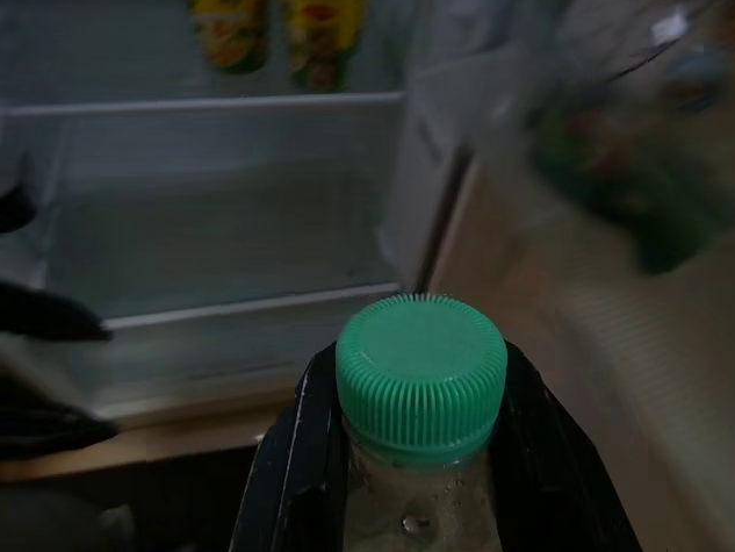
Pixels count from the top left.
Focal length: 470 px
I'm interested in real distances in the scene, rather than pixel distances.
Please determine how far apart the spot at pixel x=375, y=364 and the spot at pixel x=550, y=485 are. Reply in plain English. Estimated: 3.0 cm.
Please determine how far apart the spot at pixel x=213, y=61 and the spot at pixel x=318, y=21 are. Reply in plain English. Estimated: 11.3 cm.
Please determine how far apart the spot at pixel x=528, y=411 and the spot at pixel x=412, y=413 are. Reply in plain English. Estimated: 2.2 cm.
